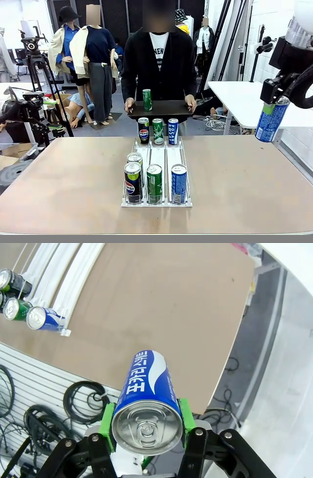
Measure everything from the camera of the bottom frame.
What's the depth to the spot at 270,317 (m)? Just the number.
1.509
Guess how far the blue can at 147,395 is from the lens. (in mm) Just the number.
121
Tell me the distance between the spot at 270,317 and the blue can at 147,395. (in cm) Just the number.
187.9
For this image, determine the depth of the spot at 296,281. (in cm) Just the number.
130.9
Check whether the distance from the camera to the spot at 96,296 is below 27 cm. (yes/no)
no
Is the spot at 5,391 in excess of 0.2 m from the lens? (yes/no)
yes
